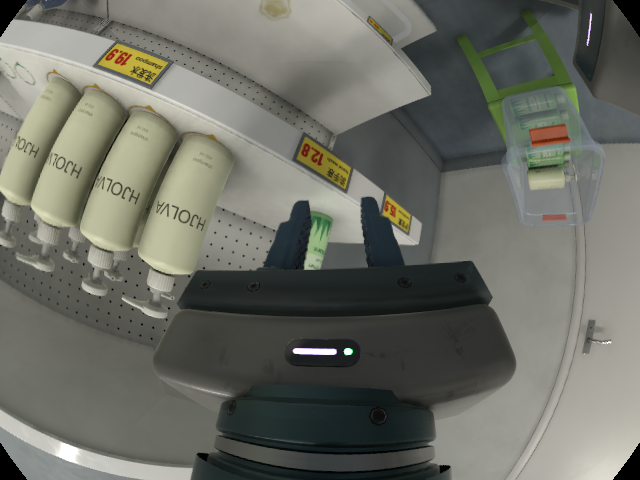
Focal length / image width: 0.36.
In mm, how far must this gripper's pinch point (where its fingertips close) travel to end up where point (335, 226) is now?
233

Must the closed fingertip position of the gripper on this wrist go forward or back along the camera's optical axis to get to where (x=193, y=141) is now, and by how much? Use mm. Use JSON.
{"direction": "forward", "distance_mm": 26}

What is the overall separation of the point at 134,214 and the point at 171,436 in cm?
29.2

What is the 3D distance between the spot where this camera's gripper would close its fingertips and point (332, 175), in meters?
0.095

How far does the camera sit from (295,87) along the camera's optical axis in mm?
537

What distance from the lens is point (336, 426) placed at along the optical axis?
0.031 metres

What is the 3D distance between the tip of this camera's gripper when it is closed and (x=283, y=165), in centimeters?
9.5

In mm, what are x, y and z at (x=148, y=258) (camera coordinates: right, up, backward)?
(-156, -17, -166)

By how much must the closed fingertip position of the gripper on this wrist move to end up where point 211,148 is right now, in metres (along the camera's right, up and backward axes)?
(-0.118, 0.069, -0.032)

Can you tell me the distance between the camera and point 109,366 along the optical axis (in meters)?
0.237

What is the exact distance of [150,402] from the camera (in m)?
0.222

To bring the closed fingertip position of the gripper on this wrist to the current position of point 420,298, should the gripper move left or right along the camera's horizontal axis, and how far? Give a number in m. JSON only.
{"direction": "right", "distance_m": 0.019}

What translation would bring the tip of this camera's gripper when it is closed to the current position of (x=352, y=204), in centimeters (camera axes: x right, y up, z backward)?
(2.9, 2.2, -11.3)

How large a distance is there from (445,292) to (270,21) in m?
0.580

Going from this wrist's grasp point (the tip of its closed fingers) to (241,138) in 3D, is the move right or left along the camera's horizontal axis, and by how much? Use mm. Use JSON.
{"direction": "left", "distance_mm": 84}

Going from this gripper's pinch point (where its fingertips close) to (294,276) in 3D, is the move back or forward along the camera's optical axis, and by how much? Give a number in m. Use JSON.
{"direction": "back", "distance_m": 0.085}

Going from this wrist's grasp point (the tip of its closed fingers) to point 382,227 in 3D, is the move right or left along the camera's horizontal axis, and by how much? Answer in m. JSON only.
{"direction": "right", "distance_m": 0.022}

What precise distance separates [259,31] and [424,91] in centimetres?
41.5

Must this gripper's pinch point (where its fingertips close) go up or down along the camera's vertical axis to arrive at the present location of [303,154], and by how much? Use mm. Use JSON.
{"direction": "up", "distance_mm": 66}

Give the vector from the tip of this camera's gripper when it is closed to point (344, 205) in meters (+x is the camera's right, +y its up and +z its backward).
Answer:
(0.020, 0.023, -0.124)
